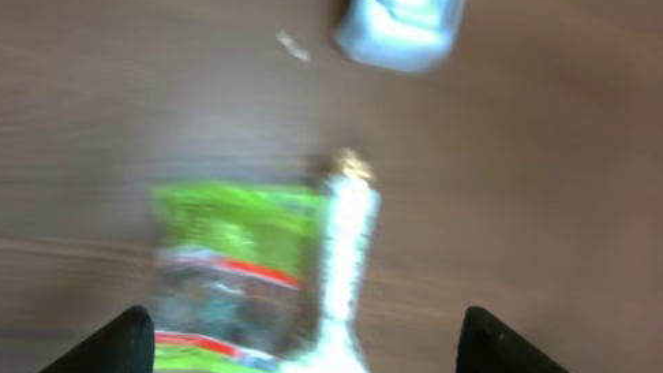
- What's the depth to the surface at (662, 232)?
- 0.651 m
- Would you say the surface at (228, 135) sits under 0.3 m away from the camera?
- Nope
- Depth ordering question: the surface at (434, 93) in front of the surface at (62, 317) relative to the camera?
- Nope
